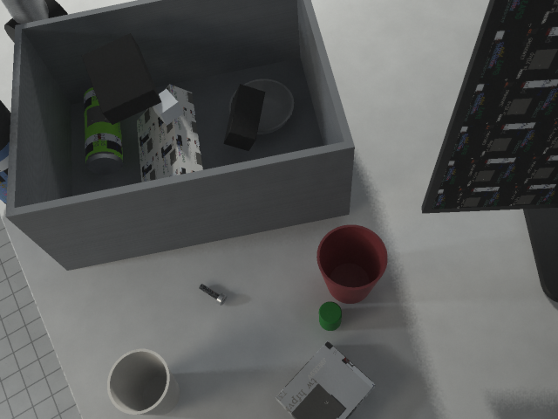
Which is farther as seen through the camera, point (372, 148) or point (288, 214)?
point (372, 148)

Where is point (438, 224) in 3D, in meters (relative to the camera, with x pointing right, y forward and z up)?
(0.215, 0.765, -0.020)

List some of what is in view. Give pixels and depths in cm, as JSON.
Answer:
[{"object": "cylinder", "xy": [330, 316], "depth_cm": 68.2}, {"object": "cup", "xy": [142, 384], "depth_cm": 68.3}, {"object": "box", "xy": [244, 118], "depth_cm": 77.8}]

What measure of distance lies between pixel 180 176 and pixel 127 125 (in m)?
0.294

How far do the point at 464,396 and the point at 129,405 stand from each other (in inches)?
15.22

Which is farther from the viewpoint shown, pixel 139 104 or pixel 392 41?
pixel 392 41

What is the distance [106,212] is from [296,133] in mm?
319

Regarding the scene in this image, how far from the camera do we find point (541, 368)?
672 mm

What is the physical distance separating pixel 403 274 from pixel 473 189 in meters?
0.174

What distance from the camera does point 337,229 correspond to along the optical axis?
0.673 m

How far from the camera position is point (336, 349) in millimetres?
672

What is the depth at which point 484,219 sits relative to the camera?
763 mm

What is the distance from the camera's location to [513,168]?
0.567 metres

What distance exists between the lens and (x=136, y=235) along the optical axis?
71.9 centimetres

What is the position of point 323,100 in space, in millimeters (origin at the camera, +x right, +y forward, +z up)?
(58, 735, 142)

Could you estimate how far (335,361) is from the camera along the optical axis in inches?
26.20

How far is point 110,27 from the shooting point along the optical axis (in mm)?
783

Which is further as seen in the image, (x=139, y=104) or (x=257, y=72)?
(x=257, y=72)
